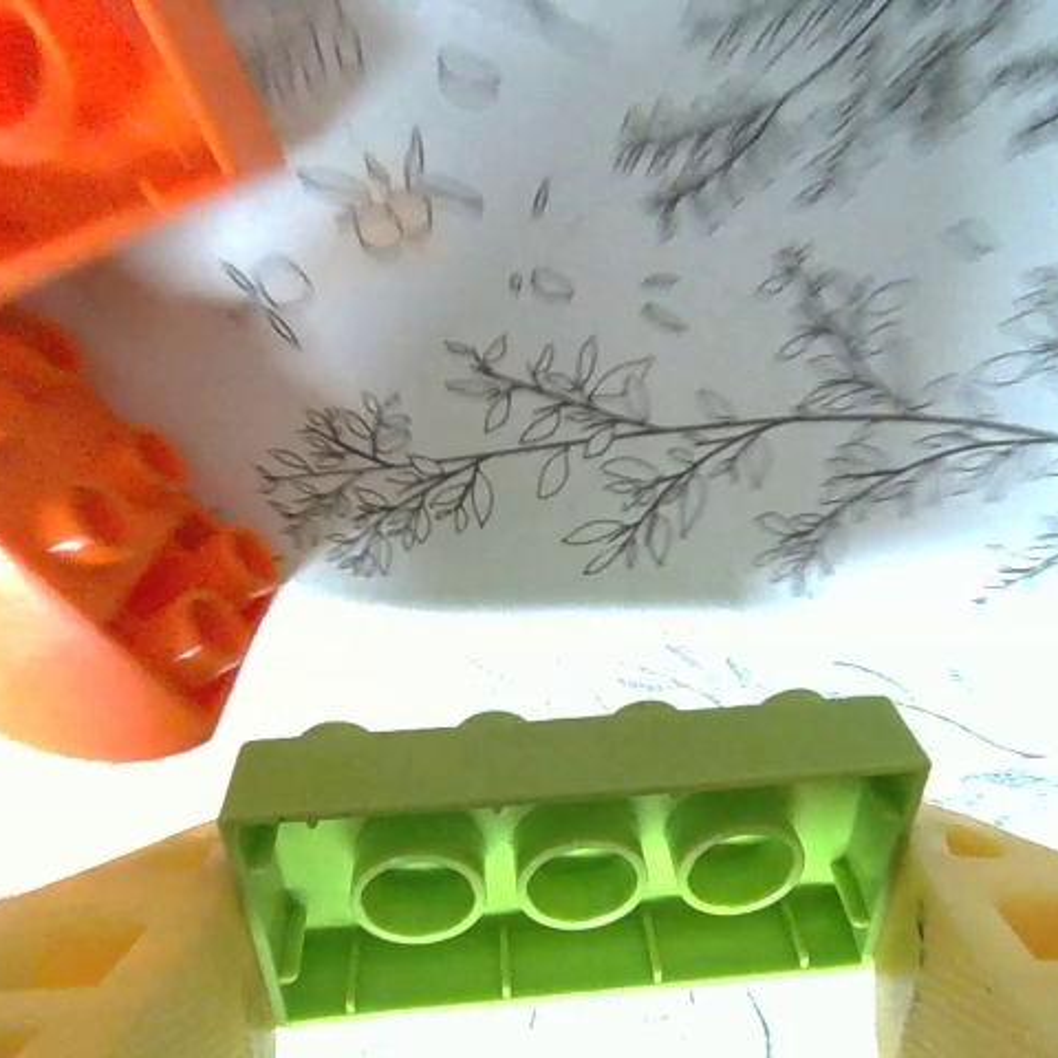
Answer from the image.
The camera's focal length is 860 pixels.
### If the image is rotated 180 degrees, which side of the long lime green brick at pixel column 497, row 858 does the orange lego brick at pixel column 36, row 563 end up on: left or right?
right

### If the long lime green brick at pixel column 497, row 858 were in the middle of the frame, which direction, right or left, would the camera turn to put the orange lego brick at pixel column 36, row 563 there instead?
left

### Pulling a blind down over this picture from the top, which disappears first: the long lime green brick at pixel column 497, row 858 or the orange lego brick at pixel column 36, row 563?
the orange lego brick

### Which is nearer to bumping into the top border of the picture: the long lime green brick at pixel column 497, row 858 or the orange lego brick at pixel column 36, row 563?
the orange lego brick

